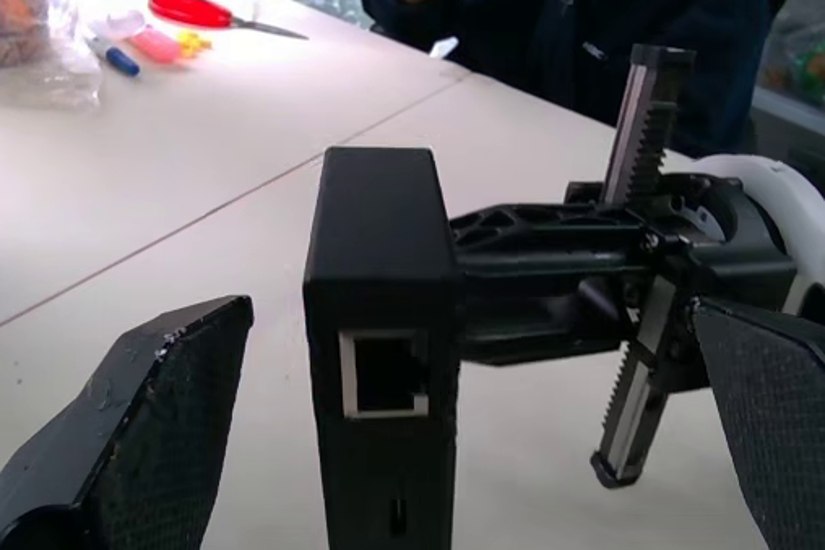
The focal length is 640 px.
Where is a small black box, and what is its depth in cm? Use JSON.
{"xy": [384, 279], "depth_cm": 9.3}
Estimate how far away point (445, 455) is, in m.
0.103
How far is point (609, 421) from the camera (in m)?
0.164
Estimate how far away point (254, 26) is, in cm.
63.9
